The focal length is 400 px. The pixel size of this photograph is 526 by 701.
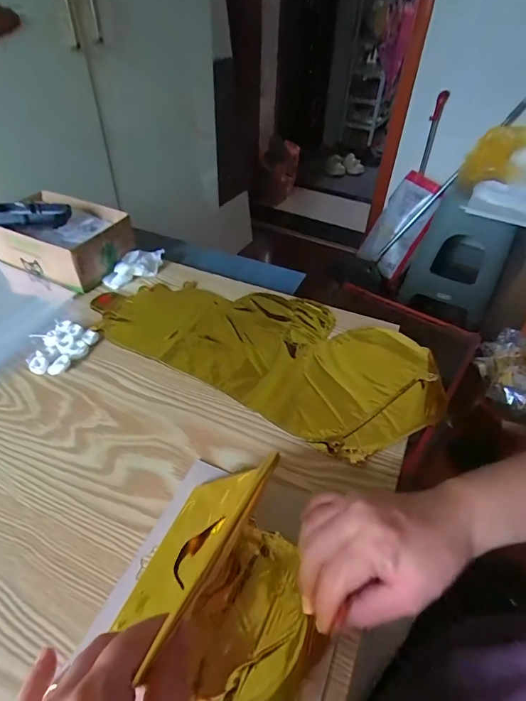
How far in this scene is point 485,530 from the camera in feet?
0.887

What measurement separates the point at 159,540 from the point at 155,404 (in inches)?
5.91

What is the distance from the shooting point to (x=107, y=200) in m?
1.058

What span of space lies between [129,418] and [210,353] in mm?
124

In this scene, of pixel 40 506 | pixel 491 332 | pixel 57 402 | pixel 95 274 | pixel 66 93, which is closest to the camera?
pixel 40 506

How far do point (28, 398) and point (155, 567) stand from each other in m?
0.248

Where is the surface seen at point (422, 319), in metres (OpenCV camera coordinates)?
(0.406, -0.079, 1.012)

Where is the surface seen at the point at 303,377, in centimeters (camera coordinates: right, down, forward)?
(4.8, 3.2, 46.5)

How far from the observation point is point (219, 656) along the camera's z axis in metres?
0.271

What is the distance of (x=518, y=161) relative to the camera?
6.454ft

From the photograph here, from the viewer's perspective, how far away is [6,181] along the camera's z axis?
100.9 centimetres

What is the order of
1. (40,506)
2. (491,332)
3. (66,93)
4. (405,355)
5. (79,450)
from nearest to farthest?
1. (40,506)
2. (79,450)
3. (405,355)
4. (66,93)
5. (491,332)

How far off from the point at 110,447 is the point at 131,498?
62mm

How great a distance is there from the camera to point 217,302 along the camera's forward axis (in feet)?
1.877

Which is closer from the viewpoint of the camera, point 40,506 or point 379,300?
point 40,506

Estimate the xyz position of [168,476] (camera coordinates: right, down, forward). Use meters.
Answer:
(-0.088, 0.118, 0.373)

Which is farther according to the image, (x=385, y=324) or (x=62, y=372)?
(x=385, y=324)

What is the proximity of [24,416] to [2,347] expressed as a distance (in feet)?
0.431

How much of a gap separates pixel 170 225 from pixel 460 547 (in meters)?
1.107

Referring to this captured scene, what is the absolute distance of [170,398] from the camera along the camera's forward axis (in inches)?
17.50

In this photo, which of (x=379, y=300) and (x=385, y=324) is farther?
(x=379, y=300)

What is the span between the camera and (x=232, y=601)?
0.981 feet

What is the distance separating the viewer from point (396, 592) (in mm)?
251
